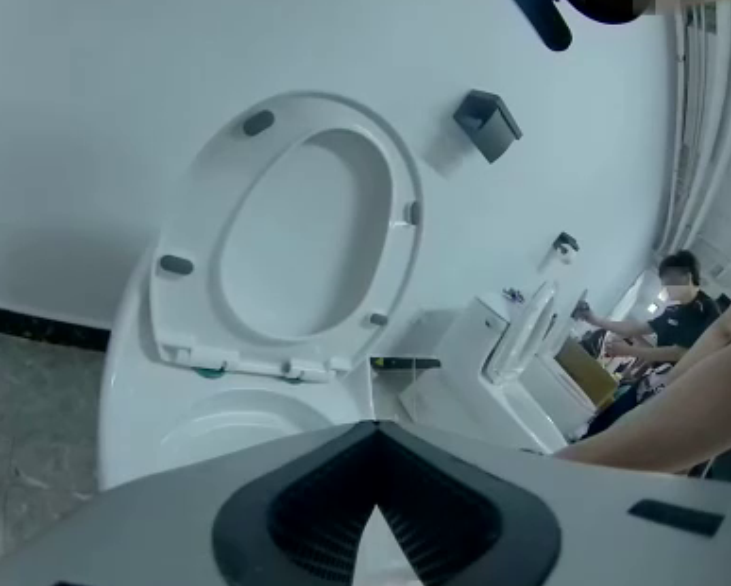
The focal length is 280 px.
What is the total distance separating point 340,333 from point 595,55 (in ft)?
4.633

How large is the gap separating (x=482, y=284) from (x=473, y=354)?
0.432m

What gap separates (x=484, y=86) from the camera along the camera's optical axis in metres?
0.662

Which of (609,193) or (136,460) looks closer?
(136,460)

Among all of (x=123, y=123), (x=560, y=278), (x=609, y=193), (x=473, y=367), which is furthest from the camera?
(x=560, y=278)

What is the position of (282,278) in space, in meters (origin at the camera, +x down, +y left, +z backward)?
(-0.020, 0.120, -0.403)

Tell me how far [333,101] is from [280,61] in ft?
0.974

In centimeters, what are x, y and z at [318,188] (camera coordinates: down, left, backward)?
(-14.3, 6.5, -37.2)

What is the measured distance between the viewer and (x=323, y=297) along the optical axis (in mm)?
450

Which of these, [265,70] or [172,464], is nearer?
[172,464]

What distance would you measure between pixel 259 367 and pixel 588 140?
157.9 centimetres

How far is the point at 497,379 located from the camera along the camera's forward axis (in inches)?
40.32

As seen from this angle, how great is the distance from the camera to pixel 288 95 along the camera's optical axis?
0.279m

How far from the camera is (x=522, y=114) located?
0.781 metres

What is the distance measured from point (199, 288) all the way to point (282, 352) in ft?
0.543

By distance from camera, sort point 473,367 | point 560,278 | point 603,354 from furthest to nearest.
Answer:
point 603,354, point 560,278, point 473,367

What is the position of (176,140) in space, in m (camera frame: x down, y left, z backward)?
(-0.302, 0.382, -0.470)

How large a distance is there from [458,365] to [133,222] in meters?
1.138

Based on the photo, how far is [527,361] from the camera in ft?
3.828

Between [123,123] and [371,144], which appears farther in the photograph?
[123,123]

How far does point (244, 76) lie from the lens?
449 millimetres

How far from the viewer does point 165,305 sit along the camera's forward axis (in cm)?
30.5

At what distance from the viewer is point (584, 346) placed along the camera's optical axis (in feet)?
6.673
